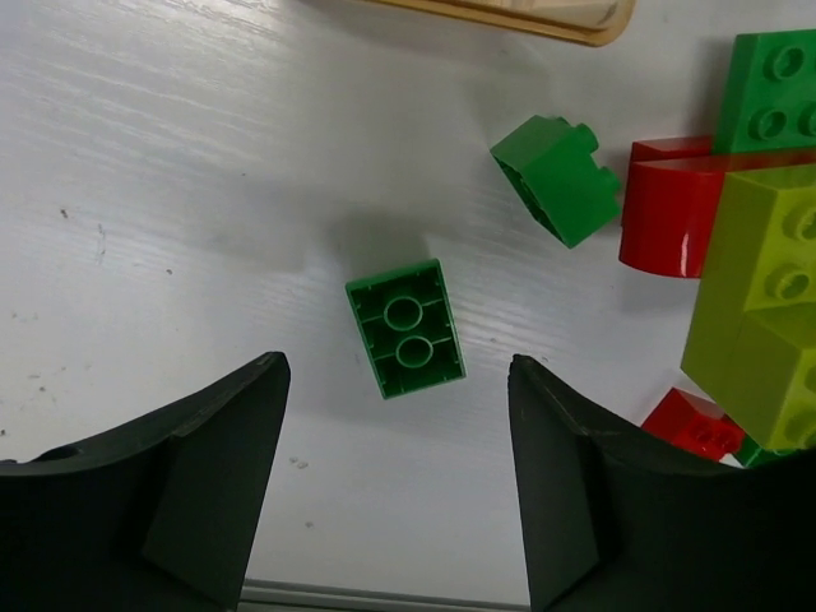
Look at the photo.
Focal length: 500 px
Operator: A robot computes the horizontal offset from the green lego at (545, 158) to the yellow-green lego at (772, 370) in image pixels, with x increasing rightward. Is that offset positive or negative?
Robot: Positive
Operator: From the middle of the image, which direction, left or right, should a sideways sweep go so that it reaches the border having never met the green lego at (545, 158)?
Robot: Left
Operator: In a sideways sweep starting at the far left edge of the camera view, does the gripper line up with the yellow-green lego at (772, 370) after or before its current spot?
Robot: After
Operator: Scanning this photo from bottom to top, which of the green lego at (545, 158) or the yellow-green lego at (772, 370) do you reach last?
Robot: The green lego
